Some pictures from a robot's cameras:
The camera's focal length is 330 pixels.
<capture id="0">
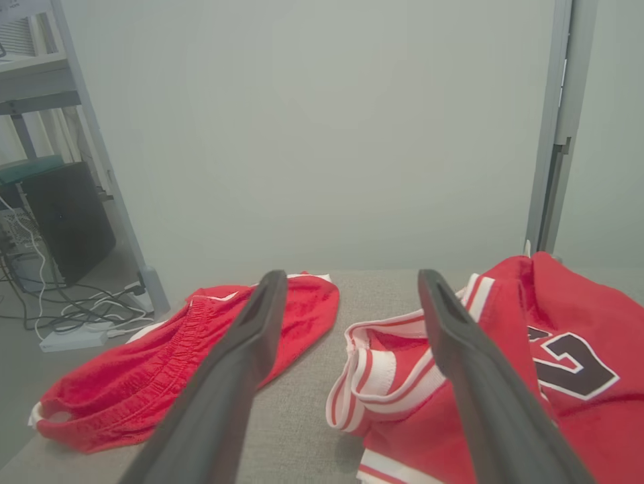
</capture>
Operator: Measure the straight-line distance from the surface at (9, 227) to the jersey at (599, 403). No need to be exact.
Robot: 1.68 meters
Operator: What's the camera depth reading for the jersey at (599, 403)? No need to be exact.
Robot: 0.18 meters
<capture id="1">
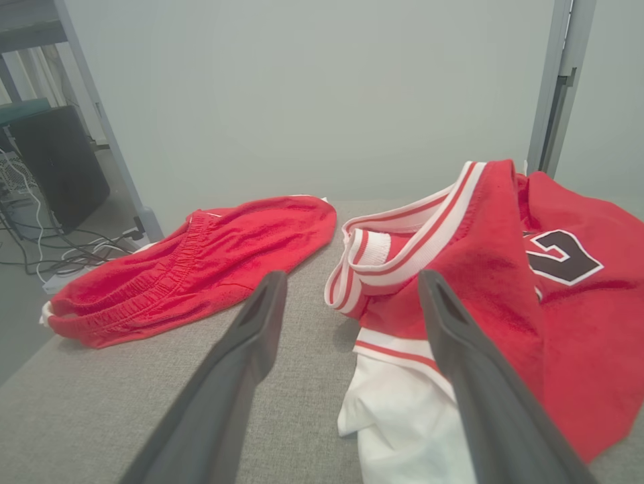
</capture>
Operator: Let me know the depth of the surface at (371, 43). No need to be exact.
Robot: 0.64 meters
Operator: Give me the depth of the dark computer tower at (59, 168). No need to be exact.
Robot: 1.44 meters
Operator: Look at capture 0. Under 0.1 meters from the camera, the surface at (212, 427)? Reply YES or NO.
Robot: YES
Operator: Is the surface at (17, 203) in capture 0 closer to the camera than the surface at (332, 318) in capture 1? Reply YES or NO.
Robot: NO
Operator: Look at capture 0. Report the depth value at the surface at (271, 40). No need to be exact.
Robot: 0.66 meters
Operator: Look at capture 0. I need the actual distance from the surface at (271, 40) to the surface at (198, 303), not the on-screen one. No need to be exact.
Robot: 0.55 meters
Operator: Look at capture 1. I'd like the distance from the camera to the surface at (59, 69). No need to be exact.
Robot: 2.60 meters
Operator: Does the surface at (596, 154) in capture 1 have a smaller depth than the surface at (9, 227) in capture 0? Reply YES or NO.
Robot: YES
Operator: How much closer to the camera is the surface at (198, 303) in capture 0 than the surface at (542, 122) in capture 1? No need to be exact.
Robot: 0.30 meters
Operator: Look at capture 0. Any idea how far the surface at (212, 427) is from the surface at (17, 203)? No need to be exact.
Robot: 1.56 meters
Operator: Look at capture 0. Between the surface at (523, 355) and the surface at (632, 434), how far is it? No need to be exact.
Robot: 0.11 meters
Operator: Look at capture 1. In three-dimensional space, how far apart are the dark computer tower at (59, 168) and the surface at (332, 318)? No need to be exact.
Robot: 1.63 meters
